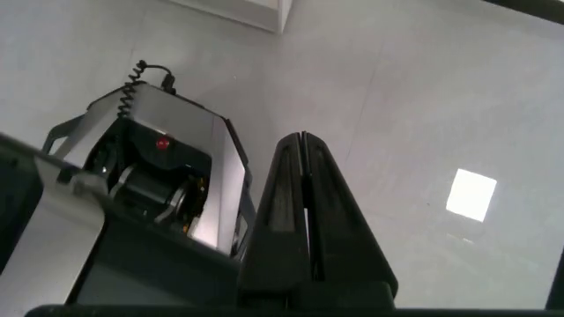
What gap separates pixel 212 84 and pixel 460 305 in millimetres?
1156

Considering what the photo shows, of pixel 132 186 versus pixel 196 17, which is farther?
pixel 196 17

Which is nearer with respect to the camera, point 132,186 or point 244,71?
point 132,186

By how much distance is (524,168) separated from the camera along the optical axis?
0.971m

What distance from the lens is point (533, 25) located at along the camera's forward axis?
3.092ft

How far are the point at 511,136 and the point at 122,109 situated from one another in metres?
1.200

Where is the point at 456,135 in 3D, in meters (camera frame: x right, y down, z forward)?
(0.598, -0.078, 0.978)

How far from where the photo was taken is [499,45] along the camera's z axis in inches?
37.63

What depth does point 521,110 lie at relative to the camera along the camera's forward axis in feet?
3.165

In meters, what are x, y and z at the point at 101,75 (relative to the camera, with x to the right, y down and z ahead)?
(-0.644, -0.297, 1.028)

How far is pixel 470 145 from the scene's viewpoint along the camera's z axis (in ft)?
3.207

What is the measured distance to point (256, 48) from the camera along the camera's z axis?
39.09 inches

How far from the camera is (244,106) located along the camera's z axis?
1.004 metres

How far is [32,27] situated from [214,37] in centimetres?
66.1

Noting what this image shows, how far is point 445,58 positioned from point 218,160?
0.829 m

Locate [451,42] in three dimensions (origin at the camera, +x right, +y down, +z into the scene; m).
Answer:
(0.573, -0.387, 0.959)

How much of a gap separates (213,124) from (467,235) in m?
0.928

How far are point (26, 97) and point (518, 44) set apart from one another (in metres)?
1.728

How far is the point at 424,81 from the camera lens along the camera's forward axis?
0.973 m

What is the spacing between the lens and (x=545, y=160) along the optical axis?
96.8cm
